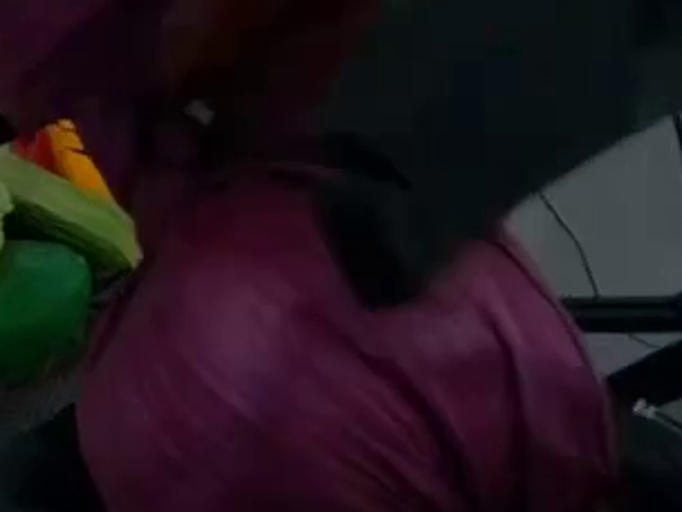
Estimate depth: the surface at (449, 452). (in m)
I'd estimate 0.070 m.
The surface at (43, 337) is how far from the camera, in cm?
It's 36.2 cm away.
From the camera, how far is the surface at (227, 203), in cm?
I'd estimate 7.8 cm.
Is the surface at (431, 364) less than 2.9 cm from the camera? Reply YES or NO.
NO.
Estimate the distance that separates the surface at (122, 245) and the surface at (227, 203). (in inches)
My estimate is 13.3 in.
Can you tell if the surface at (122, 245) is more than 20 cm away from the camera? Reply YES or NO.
YES.
